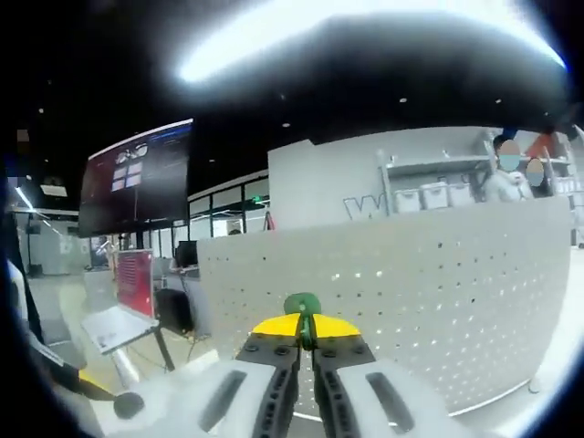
From the camera, how far is the plate @ 438,302? Tell me briefly.
Answer:
0.18 m or so.
From the camera, how far is the green hook @ 301,304? Tell me briefly.
Answer:
0.12 m or so.
From the camera, how far is the surface at 443,304? Tell me briefly.
Answer:
0.17 m or so.
From the camera, how far is the surface at 224,79? Tell me briefly.
Answer:
1.50 m or so.
From the camera, how far is the surface at 144,196? Tell me briefly.
Answer:
0.44 m or so.
